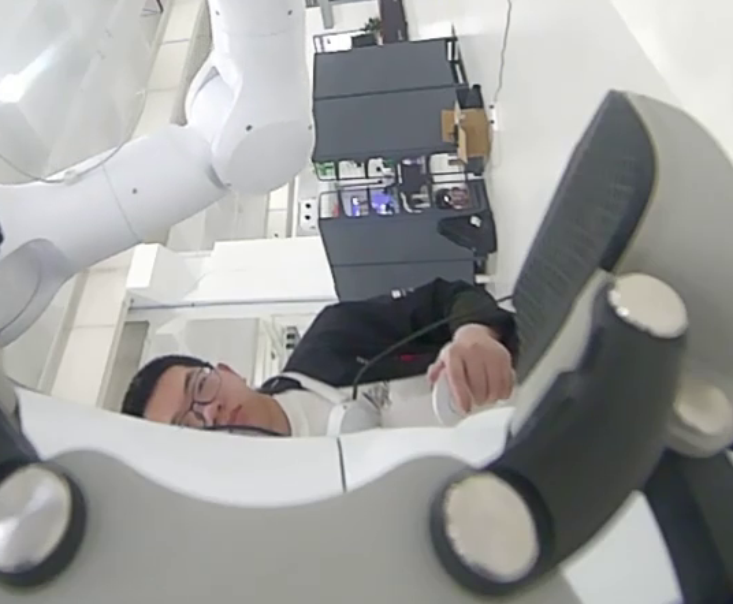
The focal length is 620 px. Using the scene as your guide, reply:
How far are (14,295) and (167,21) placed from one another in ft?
21.276

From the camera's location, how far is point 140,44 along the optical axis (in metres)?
5.799

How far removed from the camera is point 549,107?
3205 millimetres

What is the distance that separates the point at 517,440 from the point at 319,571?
0.084 ft

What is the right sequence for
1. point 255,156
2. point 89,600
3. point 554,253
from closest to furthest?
point 89,600 < point 554,253 < point 255,156

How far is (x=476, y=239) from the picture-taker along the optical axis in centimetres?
519.9

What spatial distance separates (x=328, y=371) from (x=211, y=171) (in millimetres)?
650

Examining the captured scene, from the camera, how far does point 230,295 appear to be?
5.653 metres

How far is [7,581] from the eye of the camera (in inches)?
2.40

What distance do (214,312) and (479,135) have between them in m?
2.755

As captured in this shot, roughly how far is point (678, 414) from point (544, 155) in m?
3.553

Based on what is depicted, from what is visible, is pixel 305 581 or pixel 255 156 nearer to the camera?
pixel 305 581

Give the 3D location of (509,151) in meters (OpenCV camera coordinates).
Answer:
(0.973, -1.048, 4.275)

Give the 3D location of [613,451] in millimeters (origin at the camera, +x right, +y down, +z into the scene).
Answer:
(24, 13, 77)

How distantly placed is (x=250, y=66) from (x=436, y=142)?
477.5cm

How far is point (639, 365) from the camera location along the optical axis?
0.079 m

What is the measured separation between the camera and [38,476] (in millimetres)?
64

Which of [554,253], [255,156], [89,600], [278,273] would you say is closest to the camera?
[89,600]

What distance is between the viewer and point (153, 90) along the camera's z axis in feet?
19.363

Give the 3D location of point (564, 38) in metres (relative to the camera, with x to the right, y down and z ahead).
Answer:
(0.924, -1.205, 2.756)

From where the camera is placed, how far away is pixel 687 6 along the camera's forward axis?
345 millimetres

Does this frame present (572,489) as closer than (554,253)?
Yes
